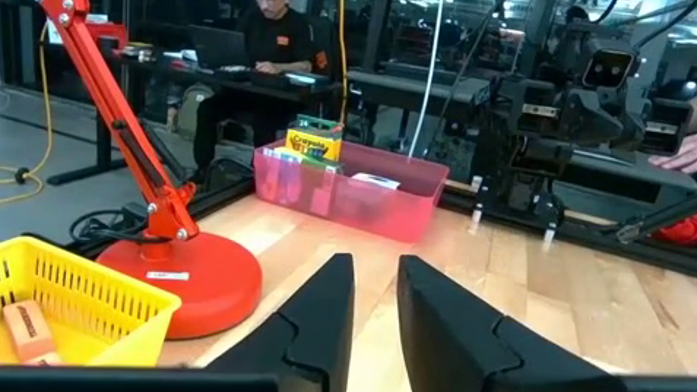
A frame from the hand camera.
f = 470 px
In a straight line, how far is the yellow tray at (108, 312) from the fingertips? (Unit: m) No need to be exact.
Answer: ~0.30m.
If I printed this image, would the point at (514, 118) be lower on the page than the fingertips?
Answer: No.
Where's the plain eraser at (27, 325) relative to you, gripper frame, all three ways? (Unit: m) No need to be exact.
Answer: Left 0.23m, then down 0.15m, then forward 0.19m.
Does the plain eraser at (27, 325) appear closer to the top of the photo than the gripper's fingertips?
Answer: No.
